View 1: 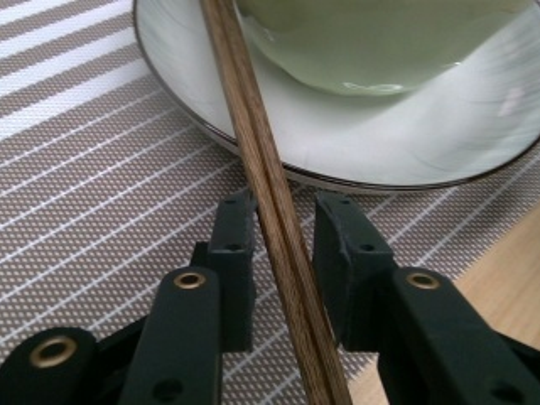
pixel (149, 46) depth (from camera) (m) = 0.135
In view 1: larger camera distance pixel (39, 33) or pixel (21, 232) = pixel (39, 33)
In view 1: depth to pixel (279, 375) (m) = 0.116
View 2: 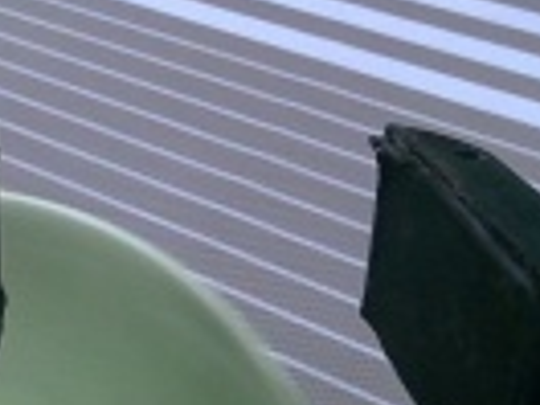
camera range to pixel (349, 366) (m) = 0.244
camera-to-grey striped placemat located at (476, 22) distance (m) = 0.335
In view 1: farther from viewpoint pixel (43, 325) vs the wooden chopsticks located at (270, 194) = pixel (43, 325)
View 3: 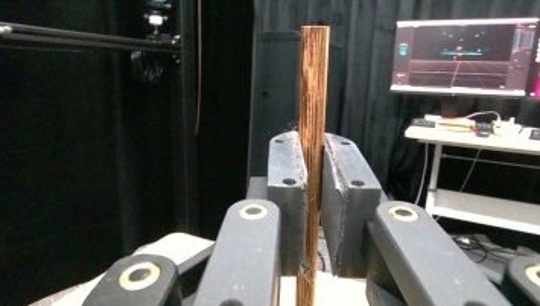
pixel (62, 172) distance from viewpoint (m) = 1.121
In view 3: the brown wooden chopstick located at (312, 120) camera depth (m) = 0.093
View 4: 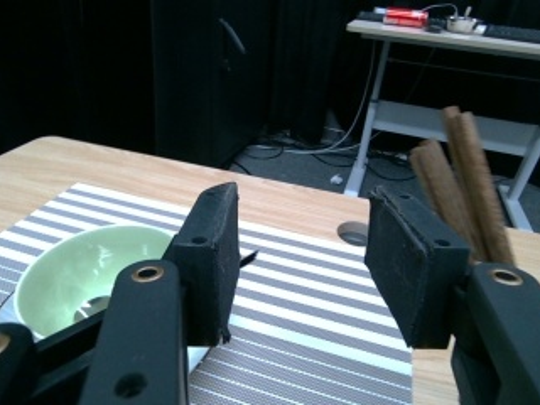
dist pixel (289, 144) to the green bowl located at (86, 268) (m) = 1.912
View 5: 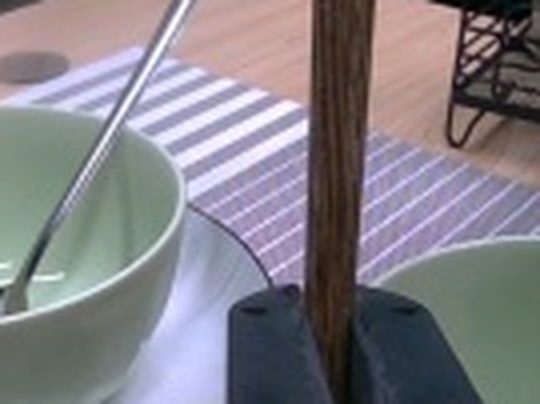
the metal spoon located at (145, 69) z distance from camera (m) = 0.285
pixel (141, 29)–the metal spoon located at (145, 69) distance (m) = 0.290
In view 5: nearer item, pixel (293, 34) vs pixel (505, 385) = pixel (505, 385)
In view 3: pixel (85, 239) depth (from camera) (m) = 1.237
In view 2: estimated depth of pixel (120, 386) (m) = 0.199
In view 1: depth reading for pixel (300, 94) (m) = 0.163
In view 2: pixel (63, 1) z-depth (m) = 0.337
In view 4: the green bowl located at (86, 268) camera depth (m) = 0.313
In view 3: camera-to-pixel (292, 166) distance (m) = 0.087
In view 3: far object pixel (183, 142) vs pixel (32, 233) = pixel (183, 142)
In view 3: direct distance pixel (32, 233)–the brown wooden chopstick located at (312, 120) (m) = 1.271
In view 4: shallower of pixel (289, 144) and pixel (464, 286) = pixel (464, 286)
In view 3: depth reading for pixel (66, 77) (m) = 1.075
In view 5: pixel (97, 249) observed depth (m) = 0.291
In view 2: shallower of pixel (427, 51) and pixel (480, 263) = pixel (480, 263)
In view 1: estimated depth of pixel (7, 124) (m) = 0.146
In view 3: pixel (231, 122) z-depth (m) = 1.470
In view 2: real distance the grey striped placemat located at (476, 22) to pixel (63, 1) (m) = 0.154
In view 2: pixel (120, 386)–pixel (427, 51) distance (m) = 0.180
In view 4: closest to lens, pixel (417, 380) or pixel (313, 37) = pixel (417, 380)
